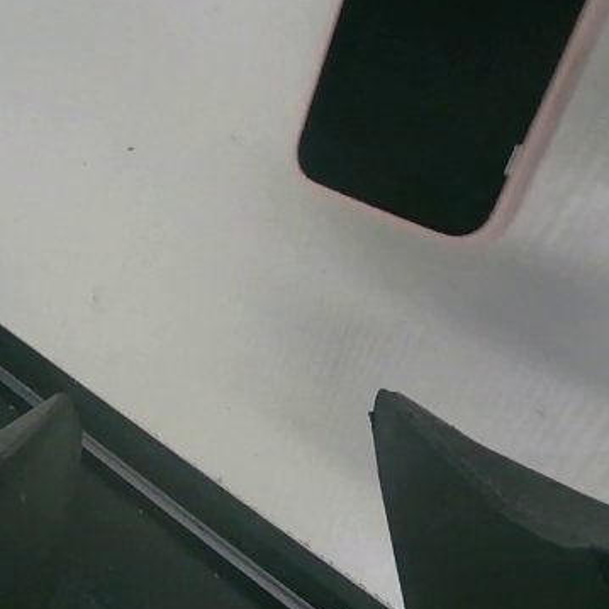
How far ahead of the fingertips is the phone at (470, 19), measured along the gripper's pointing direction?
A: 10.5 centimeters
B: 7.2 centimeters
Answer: A
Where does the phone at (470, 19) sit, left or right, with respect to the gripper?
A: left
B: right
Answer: B
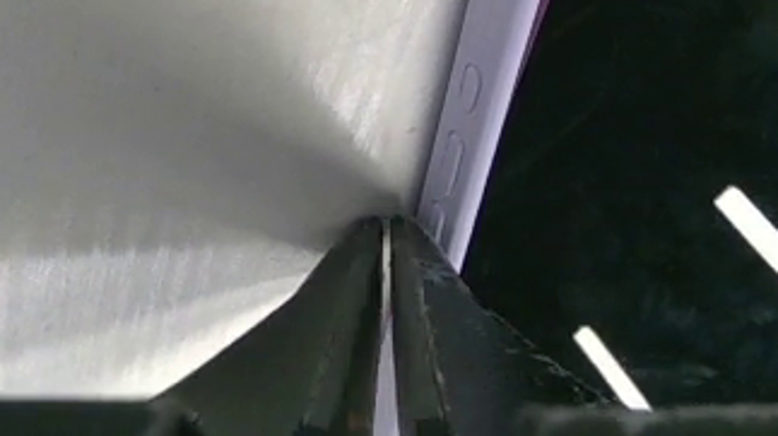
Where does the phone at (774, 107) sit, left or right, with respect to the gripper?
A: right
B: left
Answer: A
